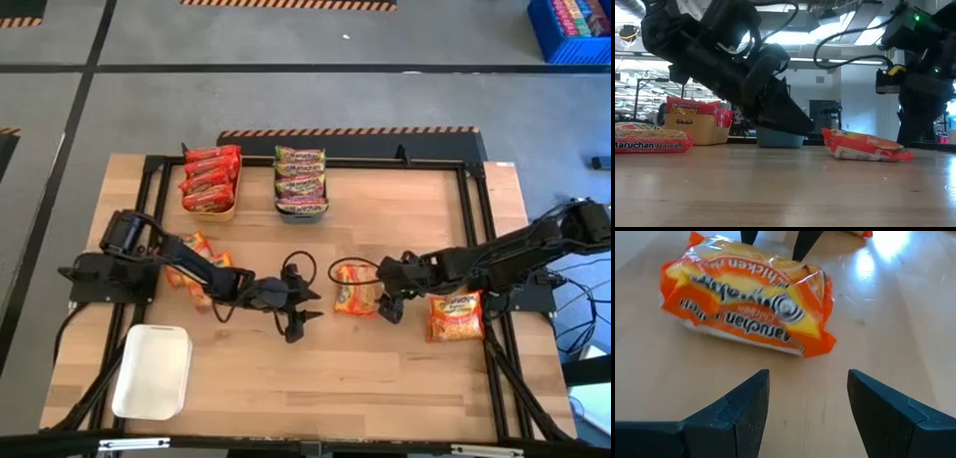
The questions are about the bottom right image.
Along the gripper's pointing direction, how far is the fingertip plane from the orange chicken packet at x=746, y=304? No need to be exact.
About 5 centimetres, forward only.

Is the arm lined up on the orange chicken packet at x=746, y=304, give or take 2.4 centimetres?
No

